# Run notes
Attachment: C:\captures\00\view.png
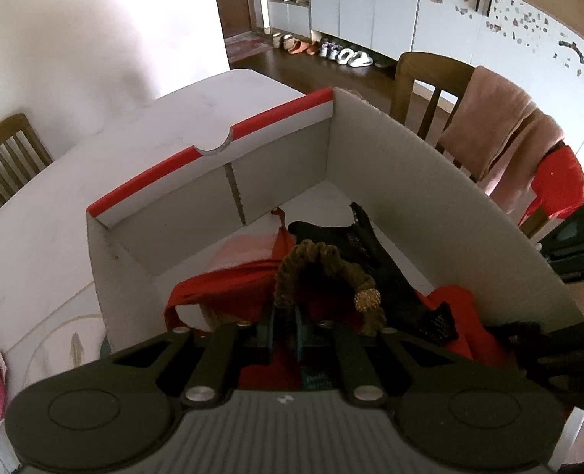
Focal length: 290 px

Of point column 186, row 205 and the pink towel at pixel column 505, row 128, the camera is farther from the pink towel at pixel column 505, row 128.
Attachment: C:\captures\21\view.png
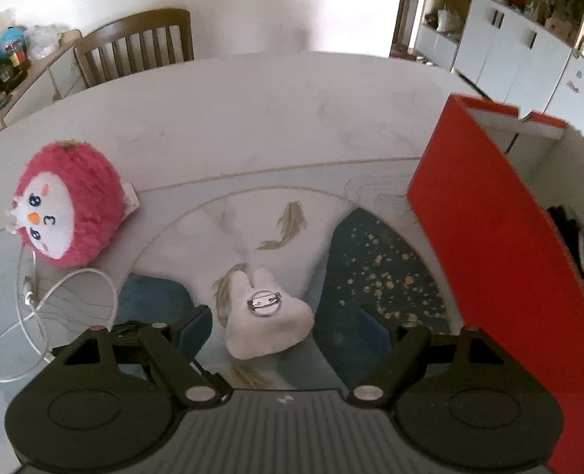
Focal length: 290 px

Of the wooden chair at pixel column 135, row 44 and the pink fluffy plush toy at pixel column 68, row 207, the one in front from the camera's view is the pink fluffy plush toy.
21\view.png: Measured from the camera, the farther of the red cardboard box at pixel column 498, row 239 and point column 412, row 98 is point column 412, row 98.
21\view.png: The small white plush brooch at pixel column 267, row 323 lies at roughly 15.4 centimeters from the camera.
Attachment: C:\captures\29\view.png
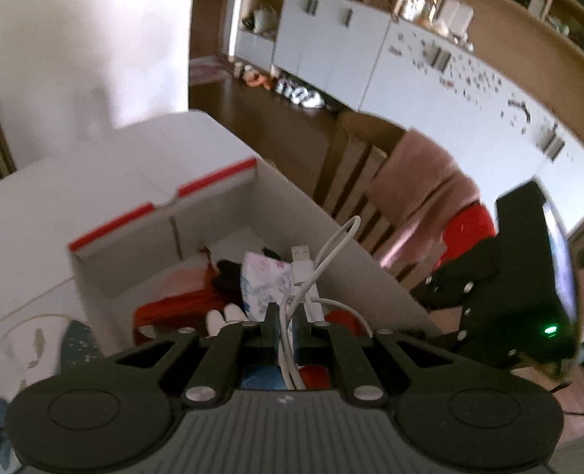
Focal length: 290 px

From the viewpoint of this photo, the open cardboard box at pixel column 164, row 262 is 29.3 centimeters away.
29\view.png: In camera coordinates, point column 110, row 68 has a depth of 80.8 centimeters.
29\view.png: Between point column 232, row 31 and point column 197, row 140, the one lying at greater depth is point column 232, row 31.
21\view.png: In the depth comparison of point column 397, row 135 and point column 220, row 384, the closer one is point column 220, row 384.
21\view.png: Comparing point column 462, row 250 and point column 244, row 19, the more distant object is point column 244, row 19.
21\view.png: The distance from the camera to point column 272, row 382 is 15.8 centimeters.
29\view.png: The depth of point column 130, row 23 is 71.9 centimeters.
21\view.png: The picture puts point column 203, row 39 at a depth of 85.4 centimeters.
